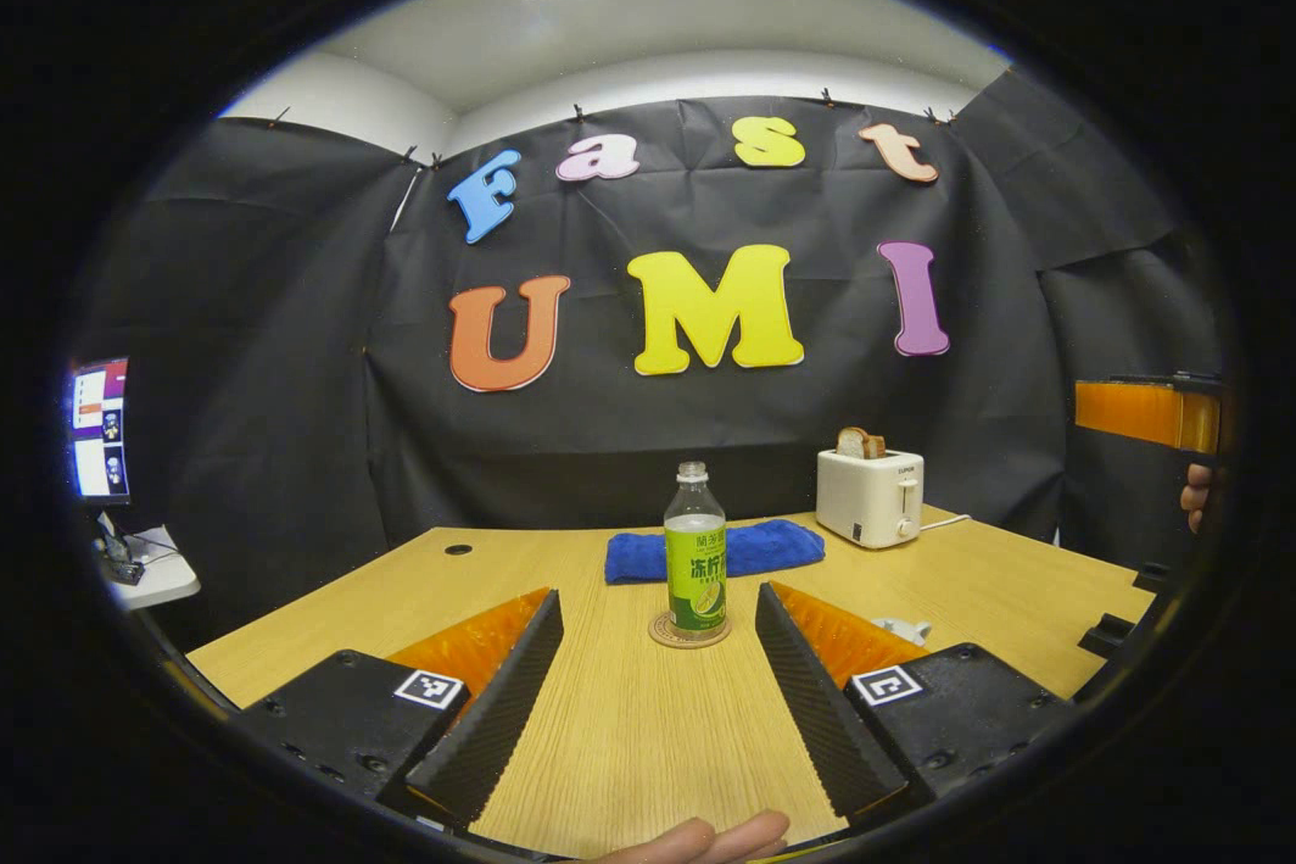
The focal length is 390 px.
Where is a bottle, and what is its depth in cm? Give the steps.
Pixel: (693, 556)
Edge pixels: (665, 550), (725, 550)
Apparent size = 725 - 665 = 60 px
Physical size ≈ 5.4 cm
Depth = focal length × physical size / apparent size = 390 × 5.4 / 60 = 35.1 cm
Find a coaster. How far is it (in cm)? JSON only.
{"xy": [669, 635], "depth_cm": 32.8}
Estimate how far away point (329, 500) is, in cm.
62.6
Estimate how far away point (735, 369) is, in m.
0.714
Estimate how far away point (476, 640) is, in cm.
9.5
